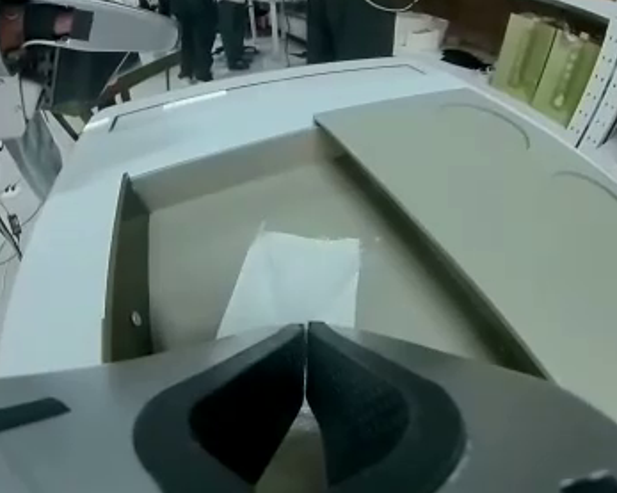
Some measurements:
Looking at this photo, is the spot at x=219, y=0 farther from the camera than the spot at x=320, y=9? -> Yes.
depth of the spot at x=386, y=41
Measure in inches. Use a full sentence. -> From the lens, the spot at x=386, y=41 is about 28.4 inches away.
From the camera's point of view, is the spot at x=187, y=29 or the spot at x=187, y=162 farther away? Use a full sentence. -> Comparing the spot at x=187, y=29 and the spot at x=187, y=162, the more distant object is the spot at x=187, y=29.
